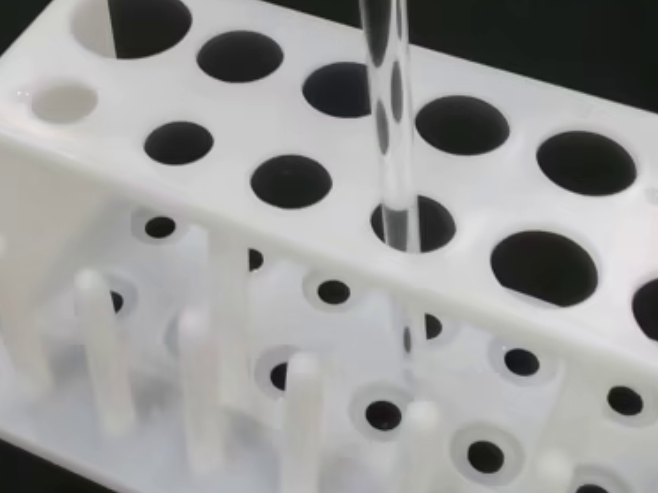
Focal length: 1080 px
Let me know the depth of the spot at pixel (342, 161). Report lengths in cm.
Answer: Roughly 23.9 centimeters from the viewpoint.
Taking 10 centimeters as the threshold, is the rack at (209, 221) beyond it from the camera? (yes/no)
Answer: Yes.
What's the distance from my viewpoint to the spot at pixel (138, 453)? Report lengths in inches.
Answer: I'd estimate 11.2 inches.
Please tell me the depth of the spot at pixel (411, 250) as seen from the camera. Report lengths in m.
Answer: Approximately 0.225 meters.
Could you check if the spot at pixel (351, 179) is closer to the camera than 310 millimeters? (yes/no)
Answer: Yes.
